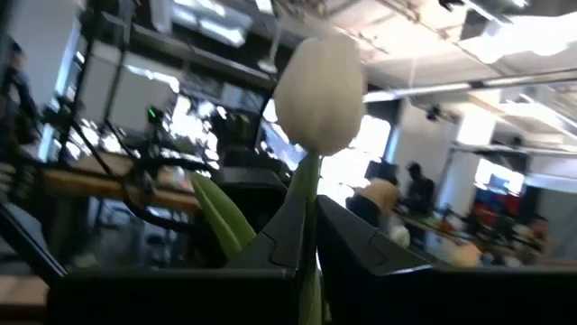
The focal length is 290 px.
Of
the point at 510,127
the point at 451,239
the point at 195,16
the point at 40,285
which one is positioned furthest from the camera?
the point at 510,127

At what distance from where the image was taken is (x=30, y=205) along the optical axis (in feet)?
4.202

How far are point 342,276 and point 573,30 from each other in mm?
3200

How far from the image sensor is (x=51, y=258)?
1.432ft

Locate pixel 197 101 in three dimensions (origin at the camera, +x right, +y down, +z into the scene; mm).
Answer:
(-1236, -802, 4055)

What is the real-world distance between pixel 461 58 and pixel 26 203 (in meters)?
4.280

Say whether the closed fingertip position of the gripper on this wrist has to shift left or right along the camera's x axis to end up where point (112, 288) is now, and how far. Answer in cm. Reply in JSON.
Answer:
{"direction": "left", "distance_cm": 3.1}

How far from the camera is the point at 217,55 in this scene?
159.86 inches

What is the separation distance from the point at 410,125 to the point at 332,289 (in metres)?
5.511

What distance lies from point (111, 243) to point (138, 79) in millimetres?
2037

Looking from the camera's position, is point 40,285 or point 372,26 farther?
point 372,26

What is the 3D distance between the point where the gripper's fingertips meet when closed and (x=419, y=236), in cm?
372.2

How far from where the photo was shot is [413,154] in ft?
16.316

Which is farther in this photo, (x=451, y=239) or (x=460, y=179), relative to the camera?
(x=460, y=179)

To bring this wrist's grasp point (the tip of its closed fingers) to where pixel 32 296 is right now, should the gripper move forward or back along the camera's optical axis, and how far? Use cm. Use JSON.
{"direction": "forward", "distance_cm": 38.9}

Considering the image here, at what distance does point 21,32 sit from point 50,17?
31.5cm

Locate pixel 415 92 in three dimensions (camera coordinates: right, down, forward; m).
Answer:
(1.706, -0.887, 3.864)

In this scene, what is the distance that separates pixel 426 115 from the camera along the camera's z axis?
5075 millimetres

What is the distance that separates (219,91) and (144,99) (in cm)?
100.8

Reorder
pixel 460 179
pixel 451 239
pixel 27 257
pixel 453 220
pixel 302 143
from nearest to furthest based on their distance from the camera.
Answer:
pixel 302 143 → pixel 27 257 → pixel 451 239 → pixel 453 220 → pixel 460 179

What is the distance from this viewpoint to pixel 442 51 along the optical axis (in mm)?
3577

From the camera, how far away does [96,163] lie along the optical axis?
1.520m

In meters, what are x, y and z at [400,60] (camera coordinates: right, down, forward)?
(1.579, -1.362, 4.028)

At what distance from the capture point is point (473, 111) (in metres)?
4.764

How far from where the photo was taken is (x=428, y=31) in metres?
3.302

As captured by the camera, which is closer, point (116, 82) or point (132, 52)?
point (116, 82)

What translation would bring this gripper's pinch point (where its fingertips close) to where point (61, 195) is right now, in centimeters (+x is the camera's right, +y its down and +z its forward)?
(-98.9, 13.9, 114.6)
